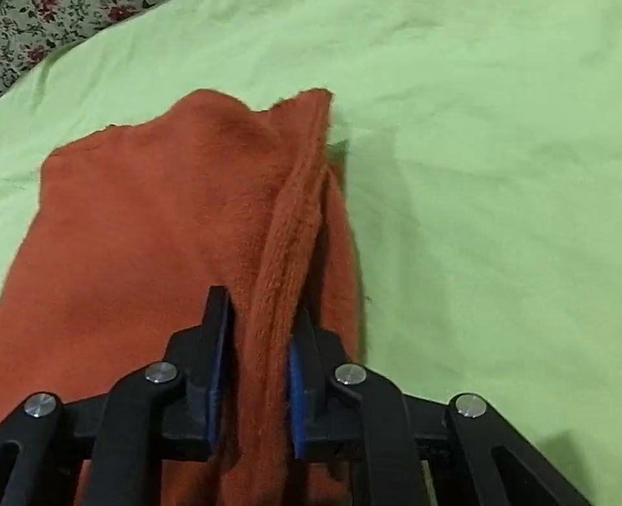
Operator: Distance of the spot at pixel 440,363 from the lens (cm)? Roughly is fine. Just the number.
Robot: 12
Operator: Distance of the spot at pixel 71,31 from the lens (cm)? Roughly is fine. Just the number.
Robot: 33
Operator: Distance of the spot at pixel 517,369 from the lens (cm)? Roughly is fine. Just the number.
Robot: 11
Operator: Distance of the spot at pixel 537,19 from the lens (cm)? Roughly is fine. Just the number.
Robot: 15
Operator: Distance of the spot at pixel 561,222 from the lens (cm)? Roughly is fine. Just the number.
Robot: 12
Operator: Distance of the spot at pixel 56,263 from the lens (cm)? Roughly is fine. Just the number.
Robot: 18
